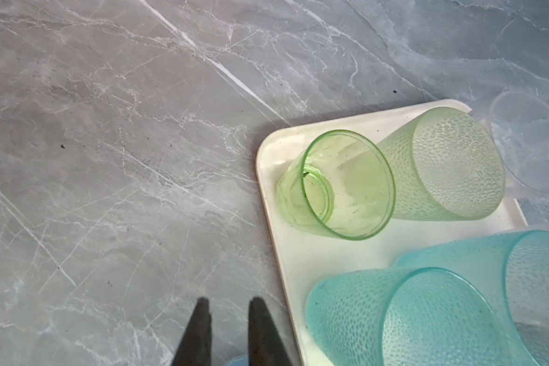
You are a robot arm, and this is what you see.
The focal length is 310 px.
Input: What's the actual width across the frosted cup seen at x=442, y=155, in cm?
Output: around 8.0cm
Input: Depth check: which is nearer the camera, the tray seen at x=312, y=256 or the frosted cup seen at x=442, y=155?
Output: the frosted cup
